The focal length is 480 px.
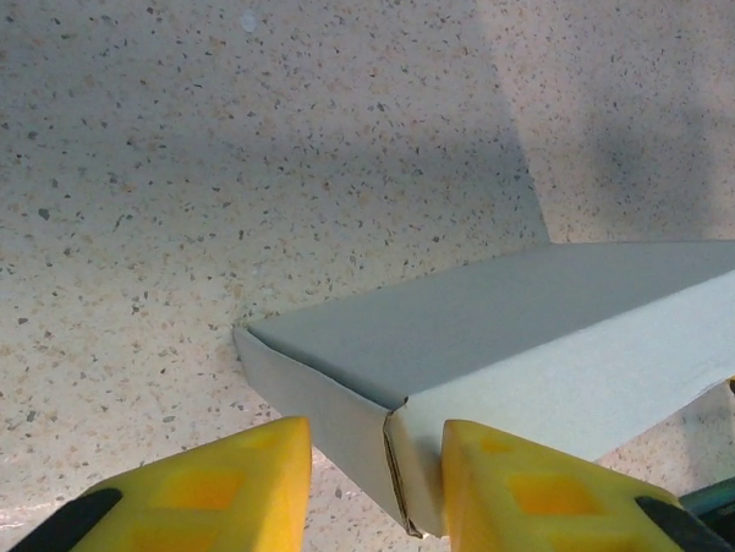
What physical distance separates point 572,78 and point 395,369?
27.7 centimetres

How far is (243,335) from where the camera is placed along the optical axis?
193 mm

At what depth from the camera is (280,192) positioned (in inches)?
8.55

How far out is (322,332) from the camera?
163 mm

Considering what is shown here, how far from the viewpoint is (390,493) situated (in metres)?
0.101

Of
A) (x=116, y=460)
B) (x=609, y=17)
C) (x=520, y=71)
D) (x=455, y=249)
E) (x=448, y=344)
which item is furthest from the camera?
(x=609, y=17)

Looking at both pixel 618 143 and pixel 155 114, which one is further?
pixel 618 143

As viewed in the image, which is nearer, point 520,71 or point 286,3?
point 286,3

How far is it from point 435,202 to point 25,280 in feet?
0.615

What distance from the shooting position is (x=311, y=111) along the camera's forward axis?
0.223m

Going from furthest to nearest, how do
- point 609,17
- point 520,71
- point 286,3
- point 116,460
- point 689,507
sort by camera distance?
point 689,507 > point 609,17 > point 520,71 > point 286,3 > point 116,460

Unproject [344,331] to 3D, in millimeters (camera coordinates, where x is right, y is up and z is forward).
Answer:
(-8, -18, 159)

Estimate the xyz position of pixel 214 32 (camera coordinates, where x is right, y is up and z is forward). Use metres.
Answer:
(-0.066, 0.105, 0.203)

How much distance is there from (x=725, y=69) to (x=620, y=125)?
15.6cm

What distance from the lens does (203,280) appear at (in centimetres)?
20.2

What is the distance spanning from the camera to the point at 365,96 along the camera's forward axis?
0.237 metres

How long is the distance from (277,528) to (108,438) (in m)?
0.151

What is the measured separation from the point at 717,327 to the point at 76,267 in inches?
8.80

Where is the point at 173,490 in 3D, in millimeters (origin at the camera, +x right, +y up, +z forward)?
(-27, -30, 67)

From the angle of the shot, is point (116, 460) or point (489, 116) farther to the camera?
point (489, 116)

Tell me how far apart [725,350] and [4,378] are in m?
0.245

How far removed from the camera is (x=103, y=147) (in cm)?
18.4

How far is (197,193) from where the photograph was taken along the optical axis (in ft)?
0.658
